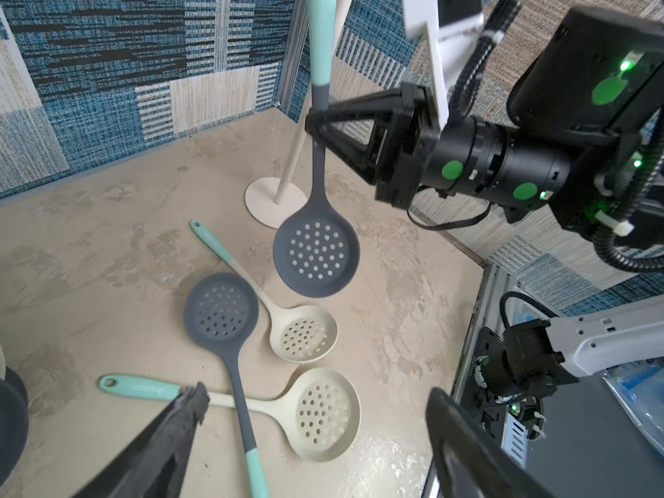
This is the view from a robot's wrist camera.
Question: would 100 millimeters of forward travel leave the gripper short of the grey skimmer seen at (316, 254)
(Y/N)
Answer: Y

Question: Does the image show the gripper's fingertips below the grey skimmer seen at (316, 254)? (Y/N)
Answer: Y

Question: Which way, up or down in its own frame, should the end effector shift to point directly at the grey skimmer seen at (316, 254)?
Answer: down

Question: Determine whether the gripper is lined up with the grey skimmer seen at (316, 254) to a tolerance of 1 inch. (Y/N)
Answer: N

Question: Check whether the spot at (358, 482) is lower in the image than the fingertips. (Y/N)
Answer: Y

